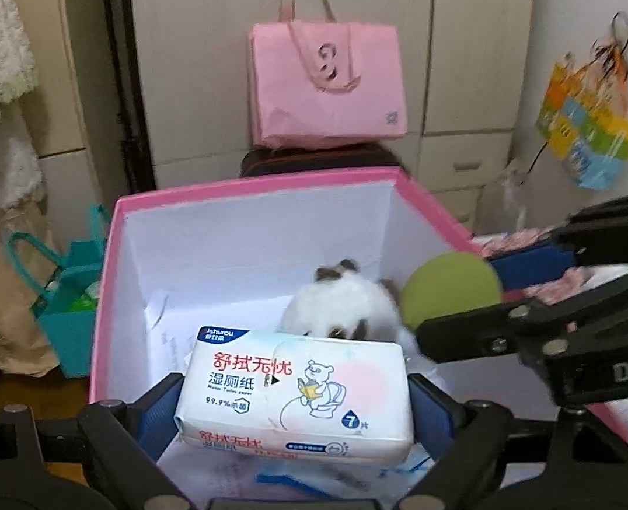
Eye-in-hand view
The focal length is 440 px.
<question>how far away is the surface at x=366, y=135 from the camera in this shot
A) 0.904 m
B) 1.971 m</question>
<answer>A)</answer>
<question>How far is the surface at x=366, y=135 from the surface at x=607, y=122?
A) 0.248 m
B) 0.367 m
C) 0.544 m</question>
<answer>C)</answer>
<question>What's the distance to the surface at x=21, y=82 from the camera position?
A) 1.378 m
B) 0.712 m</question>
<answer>B)</answer>
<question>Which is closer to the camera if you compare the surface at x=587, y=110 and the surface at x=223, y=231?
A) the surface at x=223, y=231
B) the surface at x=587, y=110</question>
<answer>A)</answer>
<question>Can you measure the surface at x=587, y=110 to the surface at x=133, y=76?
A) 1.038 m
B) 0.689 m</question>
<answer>A)</answer>
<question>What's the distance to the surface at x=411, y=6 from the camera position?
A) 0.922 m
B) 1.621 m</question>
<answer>A)</answer>
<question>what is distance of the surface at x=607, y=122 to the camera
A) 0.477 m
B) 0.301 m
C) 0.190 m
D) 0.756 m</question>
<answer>D)</answer>
